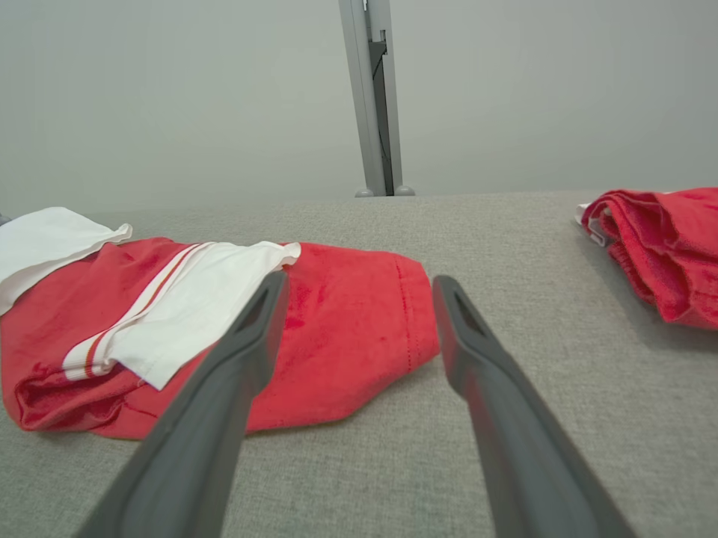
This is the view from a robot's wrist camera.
Question: Estimate depth: the surface at (102,361). Measure in cm.
Answer: It's 19.2 centimeters away.

Question: Estimate how far from the lens the surface at (106,443) is. Measure in cm.
Answer: That's 18.6 centimeters.

Question: What distance is there between the surface at (615,401) and the surface at (624,421) in cm?
Answer: They're about 1.0 centimeters apart.

Question: I want to know how far the surface at (591,172) is from the camera. Measure in cm.
Answer: Somewhere near 60.6 centimeters.

